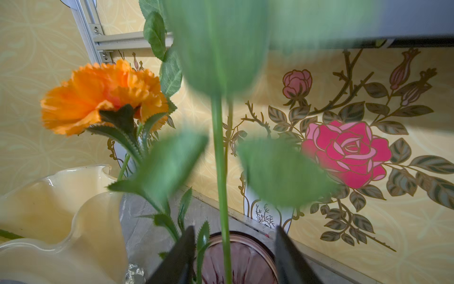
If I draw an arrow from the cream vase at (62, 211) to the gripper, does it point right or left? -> Right
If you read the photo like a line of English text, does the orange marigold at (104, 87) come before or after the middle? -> Before
